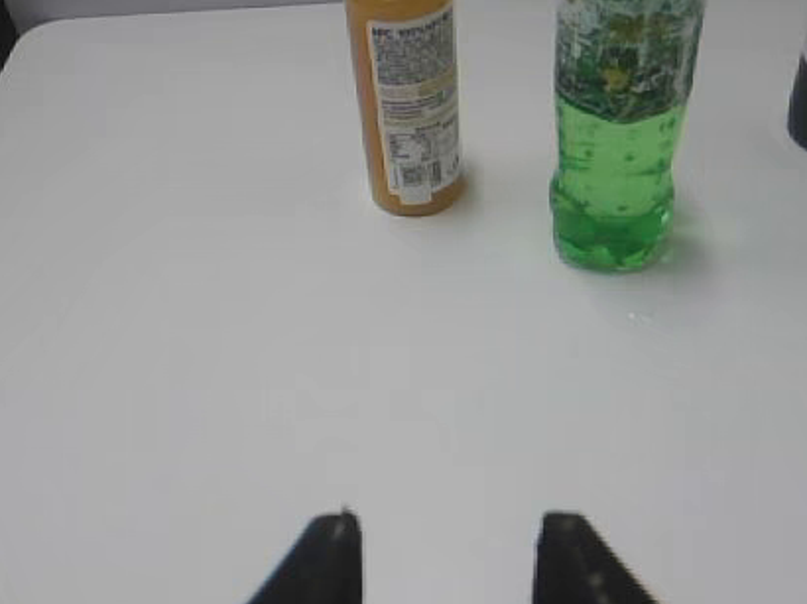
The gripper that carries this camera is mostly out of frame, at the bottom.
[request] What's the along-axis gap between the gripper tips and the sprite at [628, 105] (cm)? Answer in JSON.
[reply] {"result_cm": 30.0}
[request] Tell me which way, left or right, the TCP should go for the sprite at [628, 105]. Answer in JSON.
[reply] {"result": "right"}
